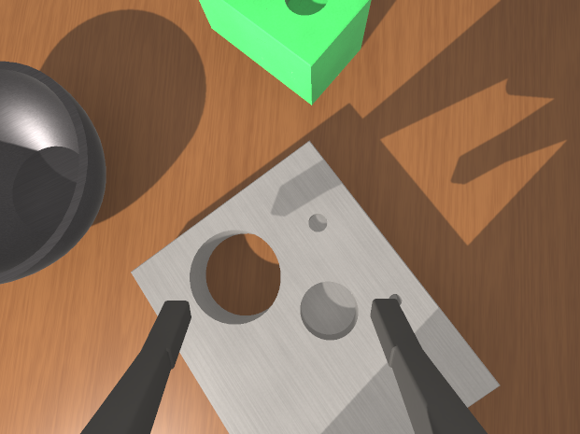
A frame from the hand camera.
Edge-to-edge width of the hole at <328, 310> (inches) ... 1.0 in
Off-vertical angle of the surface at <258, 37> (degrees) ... 0°
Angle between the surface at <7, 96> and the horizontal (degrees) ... 66°
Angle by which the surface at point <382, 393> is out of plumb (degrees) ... 90°
